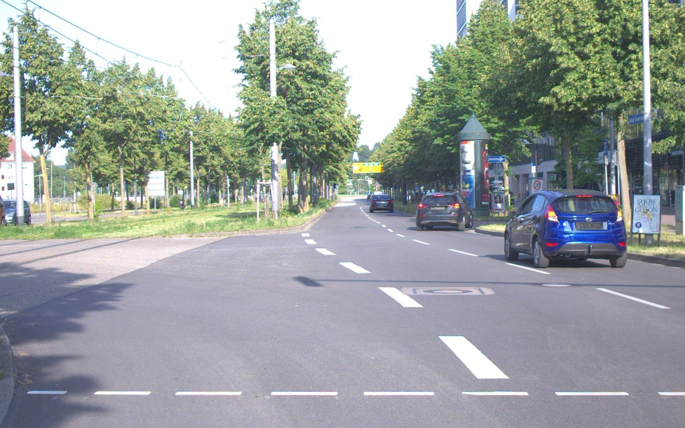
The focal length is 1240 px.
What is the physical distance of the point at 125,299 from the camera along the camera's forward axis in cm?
1660

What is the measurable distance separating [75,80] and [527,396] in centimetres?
5198

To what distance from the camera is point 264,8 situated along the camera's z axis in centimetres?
5847

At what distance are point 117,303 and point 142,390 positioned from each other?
6.88 meters

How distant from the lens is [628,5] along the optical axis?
37.2 metres

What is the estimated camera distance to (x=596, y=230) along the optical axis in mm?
21796

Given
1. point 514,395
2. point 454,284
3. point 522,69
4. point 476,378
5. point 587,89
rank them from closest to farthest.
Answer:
point 514,395, point 476,378, point 454,284, point 587,89, point 522,69

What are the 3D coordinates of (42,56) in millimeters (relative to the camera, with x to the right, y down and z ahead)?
(-14017, -7321, 57573)

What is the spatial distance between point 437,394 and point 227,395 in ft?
5.10

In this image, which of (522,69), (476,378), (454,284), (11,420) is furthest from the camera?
(522,69)

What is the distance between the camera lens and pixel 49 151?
58.7 meters

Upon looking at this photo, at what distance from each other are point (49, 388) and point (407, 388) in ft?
8.98

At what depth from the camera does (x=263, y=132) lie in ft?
161

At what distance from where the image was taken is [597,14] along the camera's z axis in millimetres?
36690

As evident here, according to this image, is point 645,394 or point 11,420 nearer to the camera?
point 11,420

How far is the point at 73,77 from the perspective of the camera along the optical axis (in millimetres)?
58474

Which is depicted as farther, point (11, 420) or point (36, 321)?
point (36, 321)

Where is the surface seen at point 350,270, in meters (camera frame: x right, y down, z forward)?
(0.13, 1.00, 22.08)

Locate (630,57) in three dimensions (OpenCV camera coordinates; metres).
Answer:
(8.90, -4.79, 38.16)

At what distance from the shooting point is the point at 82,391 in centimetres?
924

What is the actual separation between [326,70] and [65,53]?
41.2 ft

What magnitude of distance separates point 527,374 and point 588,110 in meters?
29.2

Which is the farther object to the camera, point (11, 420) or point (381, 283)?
point (381, 283)
